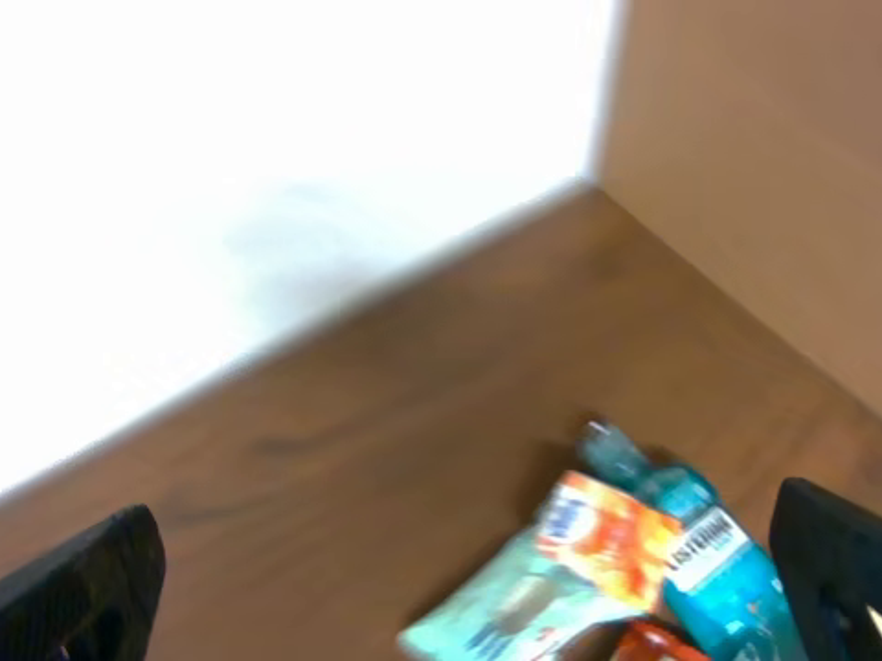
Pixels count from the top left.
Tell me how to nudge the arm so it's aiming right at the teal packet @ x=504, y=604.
3.0 cm to the right and 22.8 cm down.
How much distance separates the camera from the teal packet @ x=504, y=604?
Around 35.6 cm.
